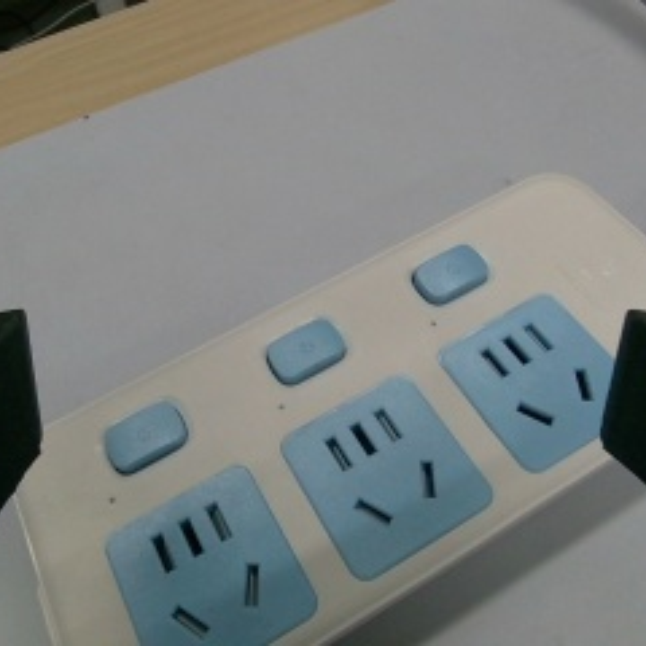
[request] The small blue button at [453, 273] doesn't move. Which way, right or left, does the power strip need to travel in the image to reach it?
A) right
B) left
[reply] A)
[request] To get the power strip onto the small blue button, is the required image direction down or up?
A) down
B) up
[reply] B)
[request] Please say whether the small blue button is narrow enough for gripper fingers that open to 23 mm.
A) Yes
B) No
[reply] A)
